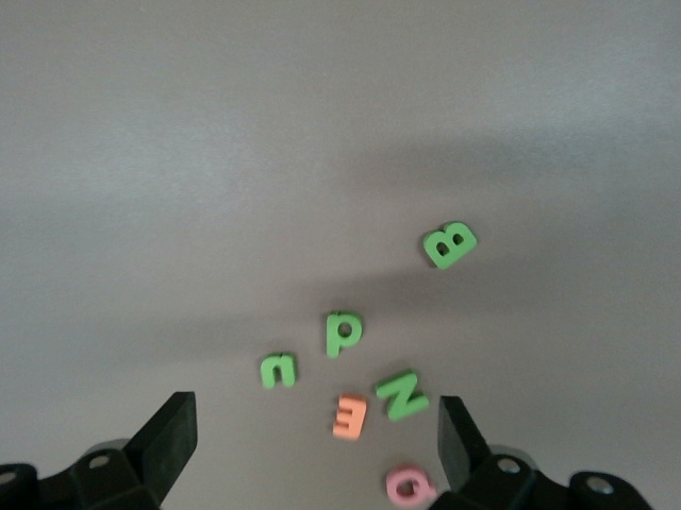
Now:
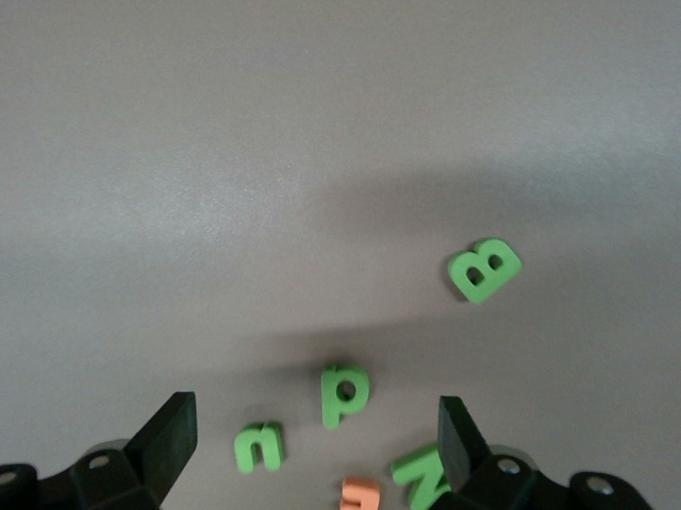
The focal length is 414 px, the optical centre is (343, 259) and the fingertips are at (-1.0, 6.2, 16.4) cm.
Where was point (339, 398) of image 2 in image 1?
[339, 335]
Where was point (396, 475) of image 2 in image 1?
[379, 391]
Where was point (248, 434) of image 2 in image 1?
[271, 359]
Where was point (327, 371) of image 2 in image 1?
[331, 315]
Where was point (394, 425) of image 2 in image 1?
[379, 356]
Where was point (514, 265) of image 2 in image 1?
[471, 242]
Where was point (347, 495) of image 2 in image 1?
[342, 406]
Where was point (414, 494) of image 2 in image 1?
[391, 406]
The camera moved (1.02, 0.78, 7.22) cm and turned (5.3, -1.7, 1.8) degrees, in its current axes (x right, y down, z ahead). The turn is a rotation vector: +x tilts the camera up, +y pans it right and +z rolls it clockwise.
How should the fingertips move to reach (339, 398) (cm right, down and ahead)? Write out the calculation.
In image 1: (339, 335)
Lens distortion: small
Without the rotation = (339, 335) rotated by (-5.3, 1.7, -1.8) degrees = (354, 375)
Disparity in y = 375 - 398 = -23 px
Pixels from centre = 375 - 259 = 116 px
Depth = (focal length * move down - pixels from centre * move ahead) / disparity = (414 * 0.78 - 116 * 7.22) / (-23) = (322.92 - 837.52) / (-23) = -514.6 / (-23) = 22.4 cm
Right of the camera = (x - centre x) * depth / focal length = (339 - 343) * 22.4 / 414 = -0.2 cm
Down from the camera = (y - centre y) * depth / focal length = (398 - 259) * 22.4 / 414 = 7.5 cm
Offset = (right, down, depth) - fingertips = (-0.2, 7.5, 22.4) - (-1.0, 6.2, 16.4) = (0.8, 1.3, 6.0) cm
Between the fingers? no
